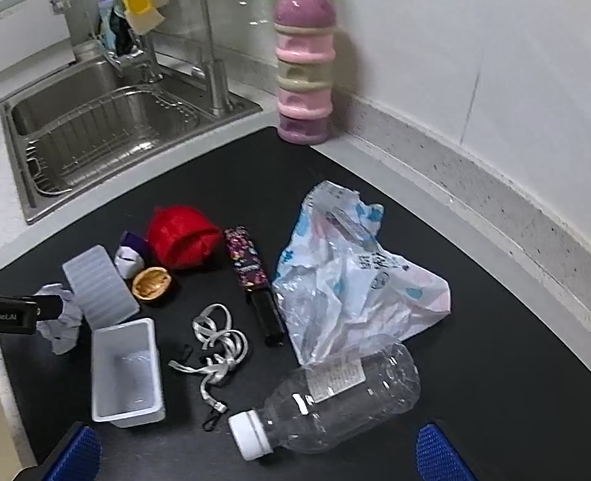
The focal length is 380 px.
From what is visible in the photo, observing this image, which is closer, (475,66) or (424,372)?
(424,372)

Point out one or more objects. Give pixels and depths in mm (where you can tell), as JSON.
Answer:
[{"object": "dark wrapper", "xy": [250, 267], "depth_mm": 337}, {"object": "translucent lid", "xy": [101, 289], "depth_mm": 337}, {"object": "nutshell", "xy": [151, 285], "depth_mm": 337}, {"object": "grey ribbon", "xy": [219, 348], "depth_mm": 297}, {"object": "empty clear bottle", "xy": [331, 404]}, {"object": "paper ball", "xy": [64, 323]}]

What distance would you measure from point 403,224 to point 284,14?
283 mm

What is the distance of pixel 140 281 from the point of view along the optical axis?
337 mm

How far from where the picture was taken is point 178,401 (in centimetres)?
26.8

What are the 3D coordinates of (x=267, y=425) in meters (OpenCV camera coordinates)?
(-0.016, 0.114, 0.218)

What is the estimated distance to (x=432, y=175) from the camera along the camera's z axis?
465mm

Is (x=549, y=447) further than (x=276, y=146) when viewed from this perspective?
No

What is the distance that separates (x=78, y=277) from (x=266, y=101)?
1.420ft

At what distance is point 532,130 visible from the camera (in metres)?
0.333

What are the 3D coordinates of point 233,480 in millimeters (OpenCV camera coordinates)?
(-41, 166, 226)

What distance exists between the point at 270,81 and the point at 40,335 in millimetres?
535

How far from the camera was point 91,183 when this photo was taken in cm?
47.2

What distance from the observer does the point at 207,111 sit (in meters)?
0.624

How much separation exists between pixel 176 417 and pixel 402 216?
0.314 meters

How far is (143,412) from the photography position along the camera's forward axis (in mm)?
225

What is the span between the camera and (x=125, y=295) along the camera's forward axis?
333 mm

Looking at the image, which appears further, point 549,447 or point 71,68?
point 71,68
